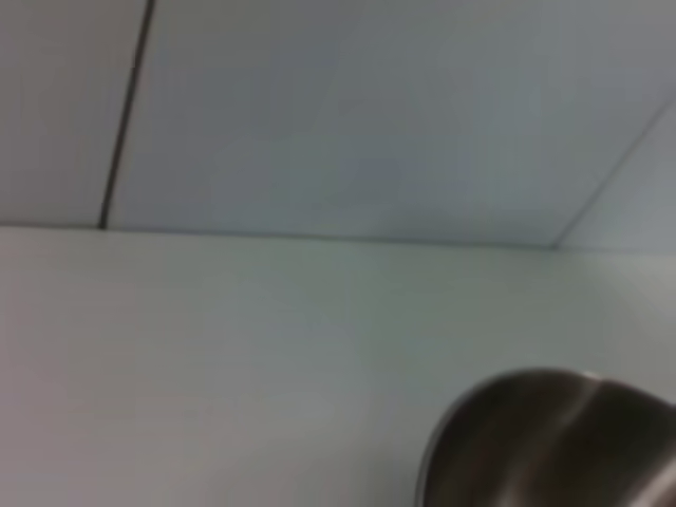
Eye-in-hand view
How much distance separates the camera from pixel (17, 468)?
277 millimeters.

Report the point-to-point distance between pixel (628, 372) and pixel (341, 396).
250 millimeters.

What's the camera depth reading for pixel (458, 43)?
393 millimeters.

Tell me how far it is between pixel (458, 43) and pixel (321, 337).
198 millimeters.

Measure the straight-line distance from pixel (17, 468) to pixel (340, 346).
189 millimeters.

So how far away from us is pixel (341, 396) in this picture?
368 millimeters.

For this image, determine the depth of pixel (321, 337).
400 millimeters.

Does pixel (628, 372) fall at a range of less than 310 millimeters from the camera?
No.

